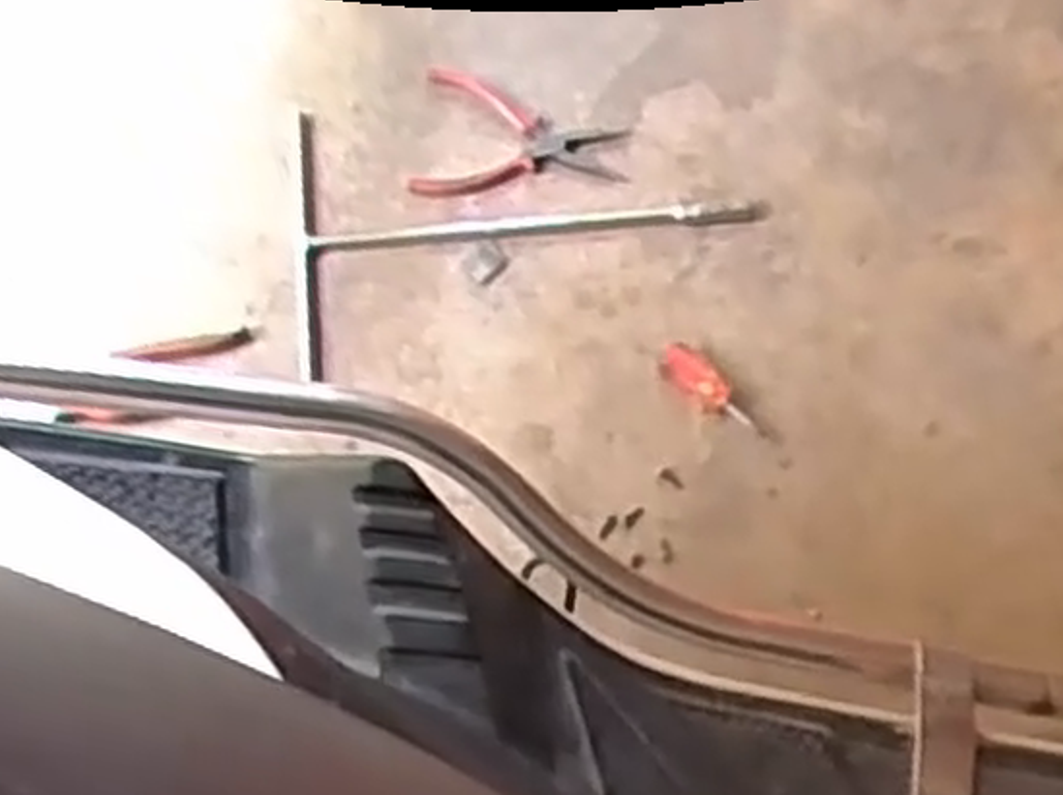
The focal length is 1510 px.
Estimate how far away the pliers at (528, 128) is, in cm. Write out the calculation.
Edge pixels: (406, 186), (631, 128)
Physical size parallel to the image plane ≈ 16.0 cm
Size in the image = √((631 − 406)² + (186 − 128)²) = 232 px
Distance from the camera = focal length × physical size ÷ size in the image = 1510 × 16.0 ÷ 232 = 104.1 cm
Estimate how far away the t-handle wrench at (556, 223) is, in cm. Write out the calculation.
Edge pixels: (298, 120), (765, 214)
Physical size parallel to the image plane ≈ 32.0 cm
Size in the image = √((765 − 298)² + (214 − 120)²) = 476 px
Distance from the camera = focal length × physical size ÷ size in the image = 1510 × 32.0 ÷ 476 = 101.5 cm
